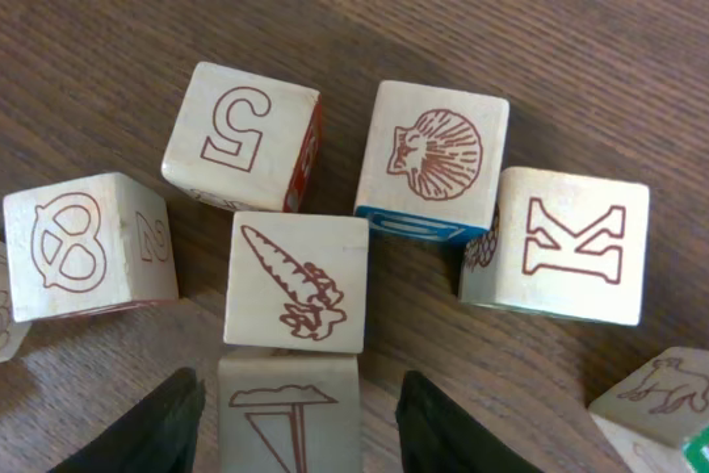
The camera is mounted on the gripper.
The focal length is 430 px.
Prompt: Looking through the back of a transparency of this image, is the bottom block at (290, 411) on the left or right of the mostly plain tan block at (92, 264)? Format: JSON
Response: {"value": "left"}

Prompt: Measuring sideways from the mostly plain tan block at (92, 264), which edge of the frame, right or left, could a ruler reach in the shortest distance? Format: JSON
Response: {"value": "left"}

